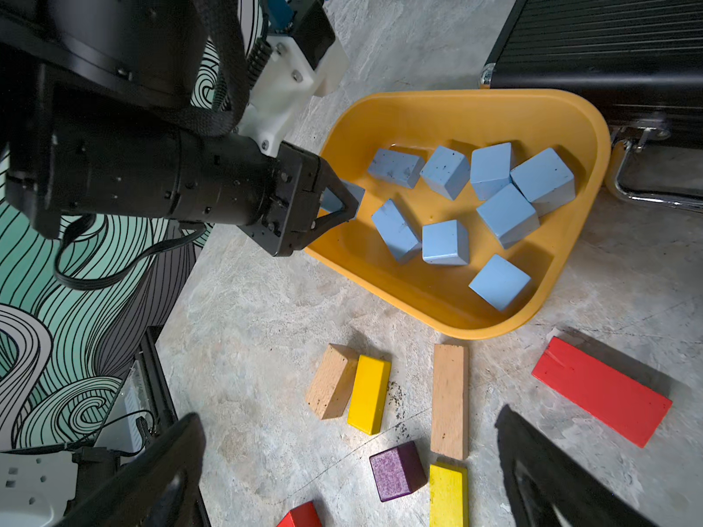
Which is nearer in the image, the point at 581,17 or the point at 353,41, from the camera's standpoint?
the point at 581,17

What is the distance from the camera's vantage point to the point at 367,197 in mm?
342

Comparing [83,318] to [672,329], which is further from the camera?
[83,318]

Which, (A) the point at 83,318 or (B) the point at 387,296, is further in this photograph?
(A) the point at 83,318

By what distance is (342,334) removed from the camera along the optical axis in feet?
1.037

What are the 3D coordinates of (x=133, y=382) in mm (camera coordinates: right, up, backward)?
(-437, -222, -582)

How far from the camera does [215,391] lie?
16.36 inches

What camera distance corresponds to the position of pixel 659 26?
0.560ft

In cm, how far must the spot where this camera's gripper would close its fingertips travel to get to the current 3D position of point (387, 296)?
13.3

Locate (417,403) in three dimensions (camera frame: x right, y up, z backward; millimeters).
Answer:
(56, -111, -255)

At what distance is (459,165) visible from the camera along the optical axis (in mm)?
257

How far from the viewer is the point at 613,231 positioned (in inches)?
8.34

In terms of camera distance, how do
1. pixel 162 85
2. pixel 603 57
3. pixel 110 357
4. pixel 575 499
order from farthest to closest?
pixel 110 357 → pixel 603 57 → pixel 162 85 → pixel 575 499

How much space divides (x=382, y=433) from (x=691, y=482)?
0.187 meters

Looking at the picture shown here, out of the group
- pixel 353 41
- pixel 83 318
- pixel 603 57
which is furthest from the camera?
pixel 83 318

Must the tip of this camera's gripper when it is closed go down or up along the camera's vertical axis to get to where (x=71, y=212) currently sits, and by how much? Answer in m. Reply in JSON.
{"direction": "up", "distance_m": 0.071}

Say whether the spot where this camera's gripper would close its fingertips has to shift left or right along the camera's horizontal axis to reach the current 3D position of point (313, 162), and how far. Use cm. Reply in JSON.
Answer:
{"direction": "left", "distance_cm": 2.2}

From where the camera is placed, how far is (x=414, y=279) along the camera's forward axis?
0.282m

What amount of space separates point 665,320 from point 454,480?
16.5 centimetres

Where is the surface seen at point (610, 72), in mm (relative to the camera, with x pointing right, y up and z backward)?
(154, 106, -179)

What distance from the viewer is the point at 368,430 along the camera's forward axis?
26.0 cm

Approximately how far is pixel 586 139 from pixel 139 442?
70.6 centimetres

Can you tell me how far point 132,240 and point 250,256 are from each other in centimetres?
27.9

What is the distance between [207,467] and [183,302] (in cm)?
27.0

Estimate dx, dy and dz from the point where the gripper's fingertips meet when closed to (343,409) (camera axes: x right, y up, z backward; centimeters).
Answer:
(-0.5, -8.3, -19.5)

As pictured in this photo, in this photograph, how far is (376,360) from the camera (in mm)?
273

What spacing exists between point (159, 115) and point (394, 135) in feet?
0.822
